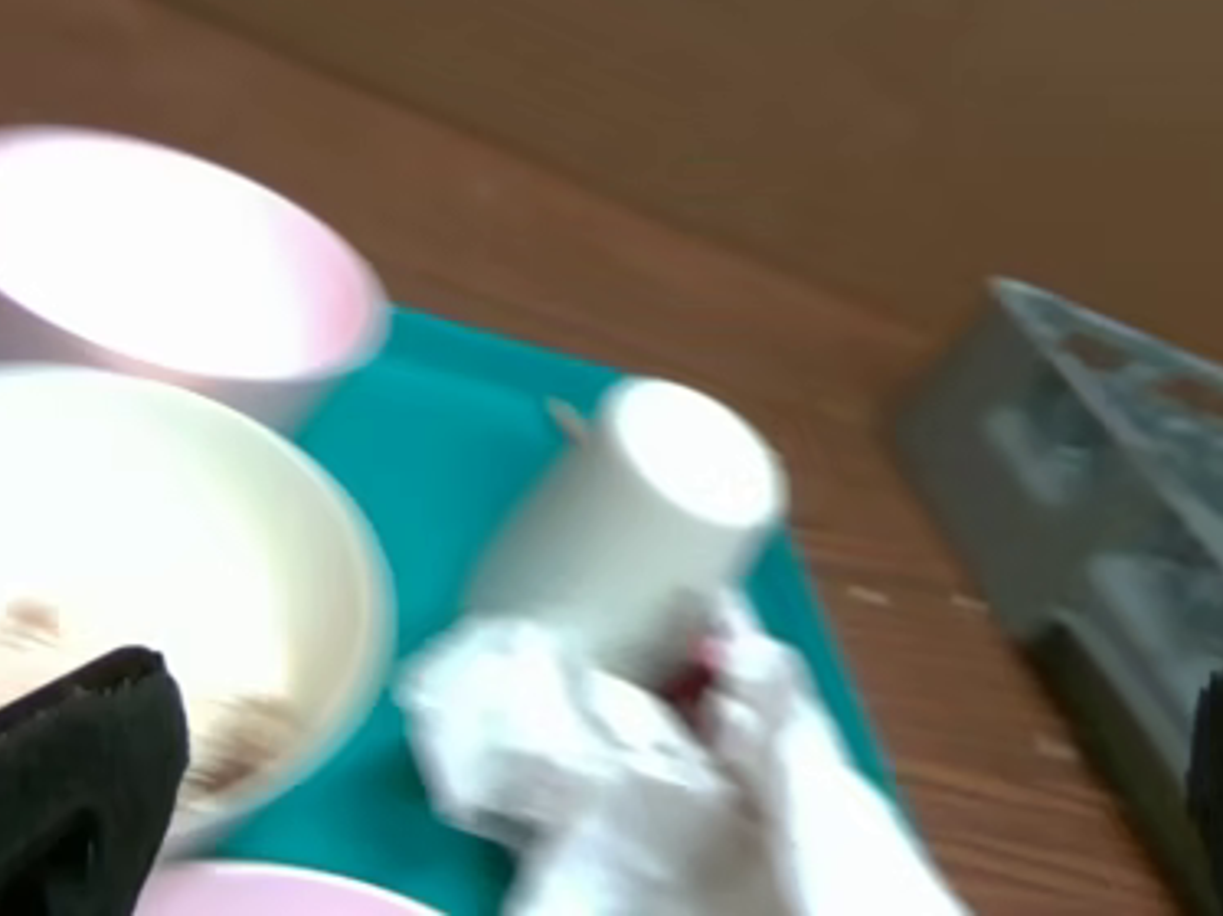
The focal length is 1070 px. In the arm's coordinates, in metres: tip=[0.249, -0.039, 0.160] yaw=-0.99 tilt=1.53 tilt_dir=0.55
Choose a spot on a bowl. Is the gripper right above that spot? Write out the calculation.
Bowl: at (132, 263)
Spot straight below the gripper: below the picture
Offset right in the picture ≈ -0.116 m
Offset up in the picture ≈ 0.241 m
Picture right, in the arm's axes = (cos(yaw), sin(yaw)) = (cos(-0.99), sin(-0.99)) = (0.549, -0.836)
Picture up, in the arm's axes = (-sin(yaw), cos(yaw)) = (0.836, 0.549)
Move = offset right × picture right + offset up × picture up = -0.116 × (0.549, -0.836) + 0.241 × (0.836, 0.549) = (0.138, 0.229) m
Goal = tip + move = (0.249, -0.039) + (0.138, 0.229) = (0.387, 0.190) m
Distance to move = √(0.138² + 0.229²) = 0.267 m
Lined up (within 0.02 m)? 0.267 ≥ 0.02, so no
